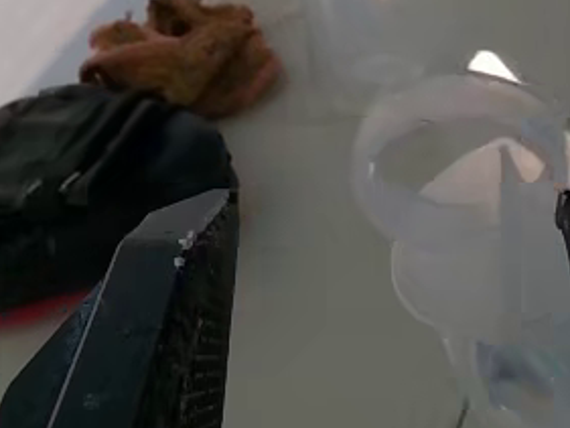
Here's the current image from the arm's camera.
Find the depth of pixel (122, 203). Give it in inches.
I'd say 19.3in.

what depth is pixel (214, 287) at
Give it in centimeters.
Somewhere near 8.5cm.

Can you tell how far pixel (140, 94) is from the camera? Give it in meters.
0.533m, roughly.

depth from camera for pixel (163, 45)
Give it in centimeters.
That's 58.8cm.

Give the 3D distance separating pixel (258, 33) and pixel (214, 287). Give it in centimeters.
59.8cm or so.

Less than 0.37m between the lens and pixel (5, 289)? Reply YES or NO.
NO.

